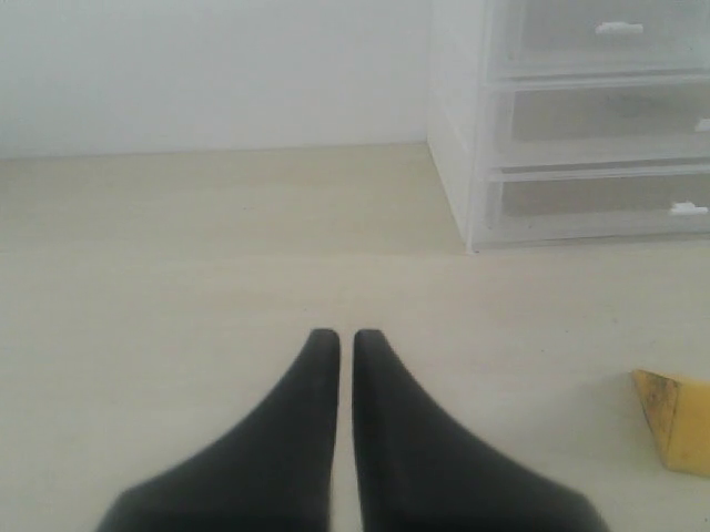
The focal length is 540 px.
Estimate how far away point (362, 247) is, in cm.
50.3
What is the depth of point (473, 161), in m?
0.447
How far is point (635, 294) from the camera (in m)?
0.427
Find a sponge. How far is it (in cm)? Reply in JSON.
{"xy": [676, 419], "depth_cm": 30.1}
